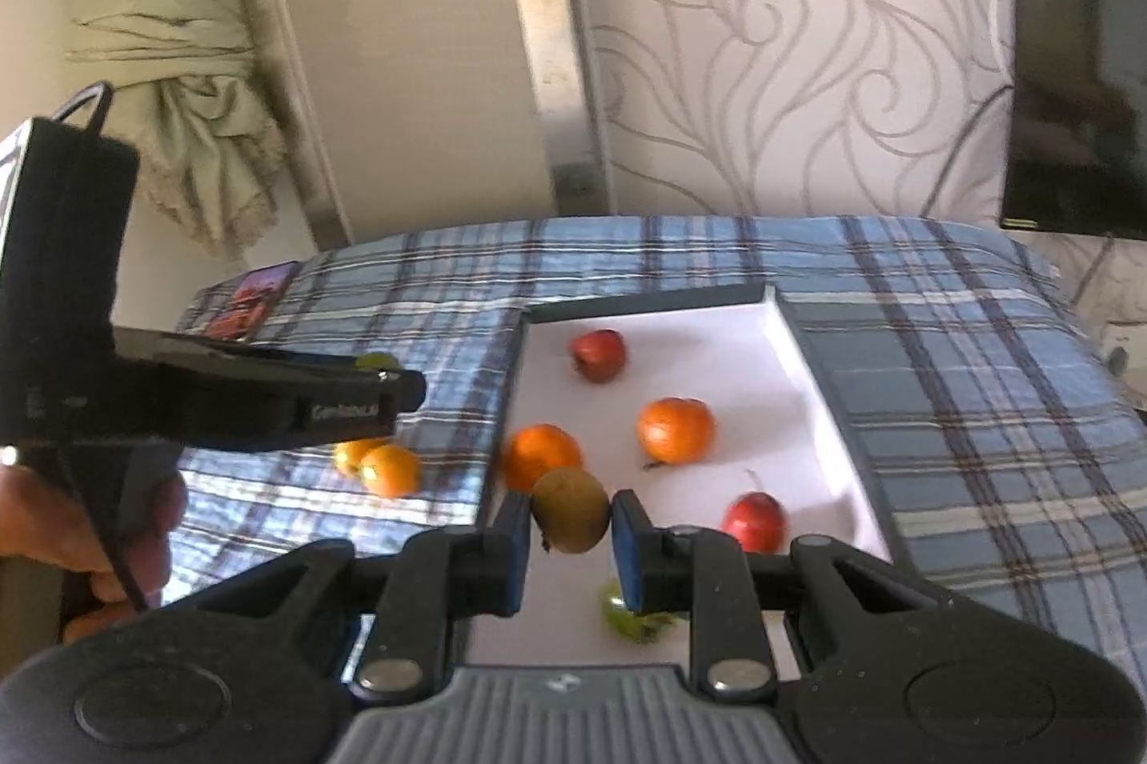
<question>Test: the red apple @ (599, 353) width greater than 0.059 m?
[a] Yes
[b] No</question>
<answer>b</answer>
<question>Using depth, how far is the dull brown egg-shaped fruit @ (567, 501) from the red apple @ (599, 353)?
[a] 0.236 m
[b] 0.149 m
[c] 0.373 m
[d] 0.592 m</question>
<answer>a</answer>
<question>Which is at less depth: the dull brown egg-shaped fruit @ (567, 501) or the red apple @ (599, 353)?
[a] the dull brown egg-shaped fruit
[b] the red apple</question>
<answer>a</answer>
